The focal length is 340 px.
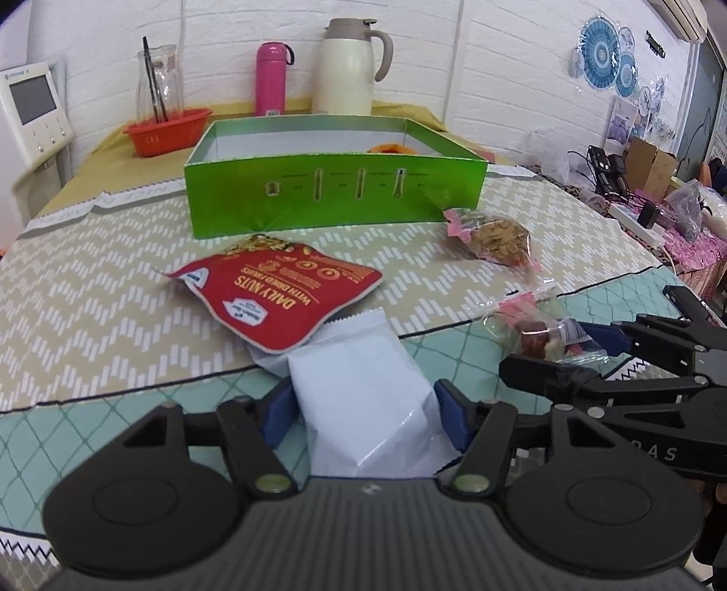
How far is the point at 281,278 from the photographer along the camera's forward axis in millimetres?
201

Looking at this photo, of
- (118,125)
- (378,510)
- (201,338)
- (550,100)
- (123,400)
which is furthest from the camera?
(550,100)

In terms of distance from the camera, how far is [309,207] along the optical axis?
0.28m

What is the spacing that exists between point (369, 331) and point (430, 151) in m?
0.32

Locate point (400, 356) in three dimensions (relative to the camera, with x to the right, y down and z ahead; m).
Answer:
(0.012, 0.025, 0.153)

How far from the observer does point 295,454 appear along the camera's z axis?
0.453 feet

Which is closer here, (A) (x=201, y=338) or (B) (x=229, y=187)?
(A) (x=201, y=338)

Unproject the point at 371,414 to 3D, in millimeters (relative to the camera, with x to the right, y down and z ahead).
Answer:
(-1, 44, 127)

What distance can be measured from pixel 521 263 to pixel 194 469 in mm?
272

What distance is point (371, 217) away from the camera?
1.002ft

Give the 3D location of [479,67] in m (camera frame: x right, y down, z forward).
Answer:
(0.292, -0.653, 0.745)

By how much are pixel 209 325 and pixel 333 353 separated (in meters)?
0.09

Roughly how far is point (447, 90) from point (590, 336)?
840mm

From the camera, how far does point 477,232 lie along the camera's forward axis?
25.9 centimetres

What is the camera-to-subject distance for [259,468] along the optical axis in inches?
2.49

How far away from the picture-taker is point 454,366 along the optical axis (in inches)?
7.50

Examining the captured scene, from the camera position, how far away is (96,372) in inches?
5.82

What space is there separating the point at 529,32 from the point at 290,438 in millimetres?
1156

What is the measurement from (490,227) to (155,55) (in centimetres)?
61.5

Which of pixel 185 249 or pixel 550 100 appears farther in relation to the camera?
pixel 550 100

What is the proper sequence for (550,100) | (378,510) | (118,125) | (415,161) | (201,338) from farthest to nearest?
(550,100), (118,125), (415,161), (201,338), (378,510)

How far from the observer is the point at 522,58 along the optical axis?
0.76 metres

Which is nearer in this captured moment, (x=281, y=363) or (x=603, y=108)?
(x=281, y=363)
